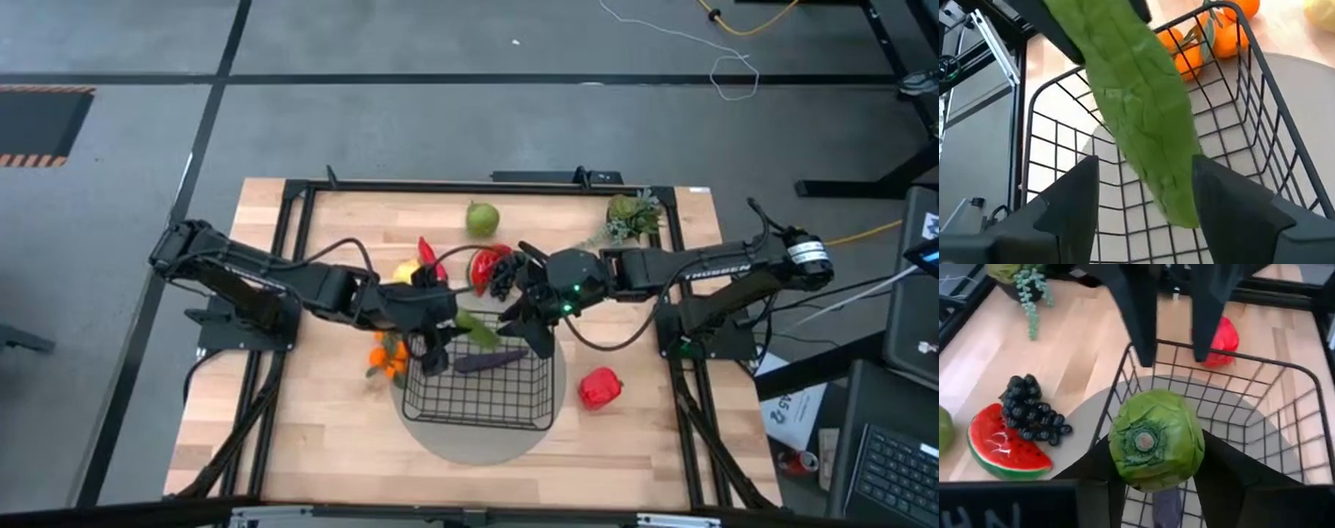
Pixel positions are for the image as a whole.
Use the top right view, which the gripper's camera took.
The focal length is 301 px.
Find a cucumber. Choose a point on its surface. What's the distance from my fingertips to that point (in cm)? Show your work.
Where the fingertips would meet: pixel (1147, 169), depth: about 10.9 cm
Cucumber: pixel (1133, 90), depth: about 12.4 cm
Ahead = object depth - fingertip depth = 12.4 - 10.9 = 1.5 cm
Right of the fingertips: about -0.4 cm
Down from the fingertips: about -3.0 cm
Straight-line distance = sqrt(ahead^2 + right^2 + down^2) = sqrt(1.5^2 + (-0.4)^2 + (-3.0)^2) = 3.4 cm
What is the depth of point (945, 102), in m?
2.980
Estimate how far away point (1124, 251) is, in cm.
33.5
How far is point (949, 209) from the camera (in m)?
2.107
